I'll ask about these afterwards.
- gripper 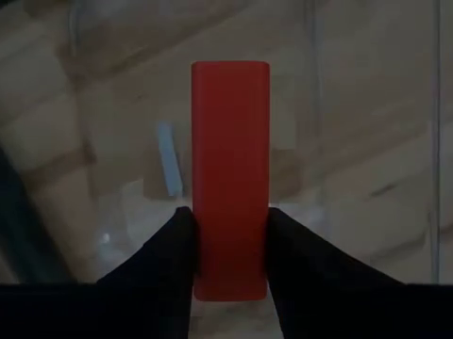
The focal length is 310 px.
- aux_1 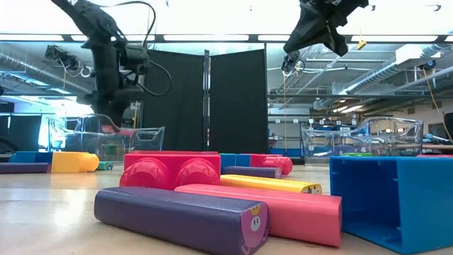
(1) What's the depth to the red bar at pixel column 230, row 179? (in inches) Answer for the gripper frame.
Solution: 3.7 inches
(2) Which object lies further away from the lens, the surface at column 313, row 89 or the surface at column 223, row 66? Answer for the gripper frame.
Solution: The surface at column 313, row 89
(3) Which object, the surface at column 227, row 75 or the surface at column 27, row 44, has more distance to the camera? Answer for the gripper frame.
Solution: The surface at column 27, row 44
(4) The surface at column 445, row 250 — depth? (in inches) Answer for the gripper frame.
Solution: 7.9 inches
